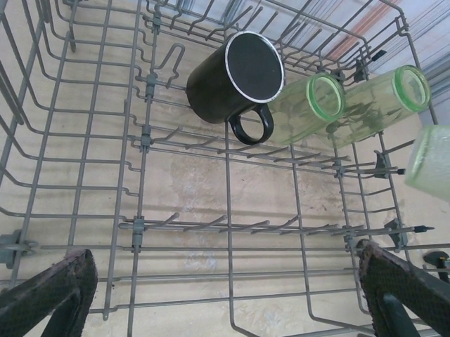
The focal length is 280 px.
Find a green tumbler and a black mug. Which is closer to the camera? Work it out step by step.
Green tumbler: at (397, 94), depth ≈ 32.8 cm
Black mug: at (240, 77), depth ≈ 28.2 cm
Comparison: 28.2 < 32.8
Closer: black mug
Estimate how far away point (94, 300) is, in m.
0.284
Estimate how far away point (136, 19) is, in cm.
32.6
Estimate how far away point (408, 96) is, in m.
0.329
